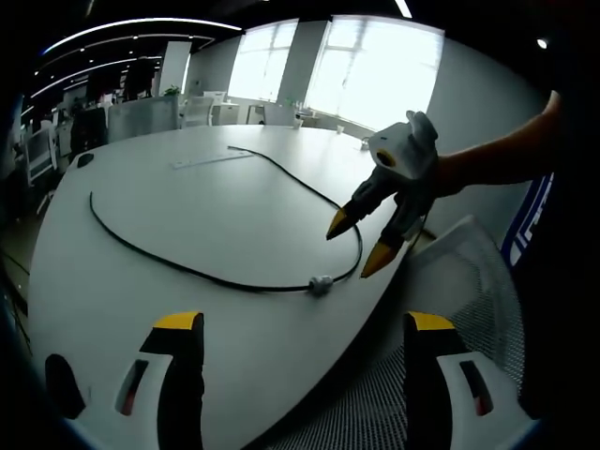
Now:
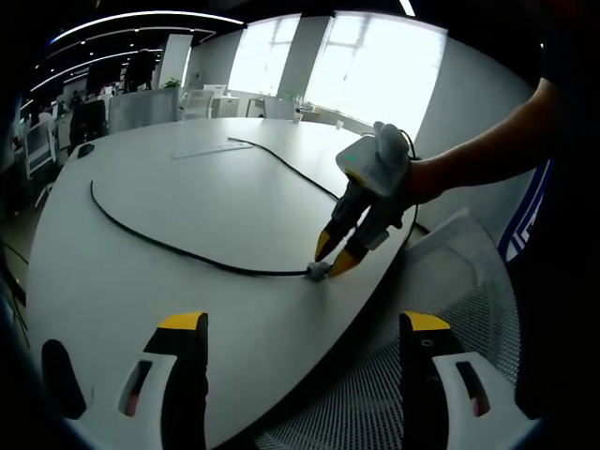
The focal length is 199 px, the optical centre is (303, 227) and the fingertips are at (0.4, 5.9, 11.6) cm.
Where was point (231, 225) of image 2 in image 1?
[230, 238]
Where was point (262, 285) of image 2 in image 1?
[262, 301]
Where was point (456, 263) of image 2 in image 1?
[461, 269]
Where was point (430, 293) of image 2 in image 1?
[436, 301]
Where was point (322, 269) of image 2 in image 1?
[324, 284]
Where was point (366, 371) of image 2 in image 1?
[371, 380]
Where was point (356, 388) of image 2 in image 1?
[362, 397]
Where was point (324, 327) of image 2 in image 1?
[329, 340]
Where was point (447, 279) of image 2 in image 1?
[453, 286]
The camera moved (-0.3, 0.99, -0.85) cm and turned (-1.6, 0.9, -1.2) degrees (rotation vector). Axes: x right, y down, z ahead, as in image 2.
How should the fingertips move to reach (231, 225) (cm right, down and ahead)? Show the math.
Same point in image 1: (230, 238)
Lens distortion: small
Corrected for the turn = (230, 238) rotated by (1.6, -0.9, 1.2) degrees = (226, 231)
Parallax in y = 231 - 225 = 6 px, too small to triangulate
Depth: about 31.1 cm
Right of the camera: about -11.8 cm
Down from the camera: about -0.3 cm
Offset = (right, down, depth) - fingertips = (-11.8, -0.3, 31.1) - (0.4, 5.9, 11.6) = (-12.2, -6.2, 19.5) cm
Is that point where the fingertips would close? no
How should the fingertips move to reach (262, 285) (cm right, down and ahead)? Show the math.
Same point in image 1: (262, 301)
Lens distortion: small
Corrected for the turn = (262, 301) rotated by (1.6, -0.9, 1.2) degrees = (258, 294)
Parallax in y = 294 - 285 = 9 px, too small to triangulate
Depth: about 23.9 cm
Right of the camera: about -5.2 cm
Down from the camera: about 7.3 cm
Offset = (right, down, depth) - fingertips = (-5.2, 7.3, 23.9) - (0.4, 5.9, 11.6) = (-5.6, 1.4, 12.3) cm
Is that point where the fingertips would close? no
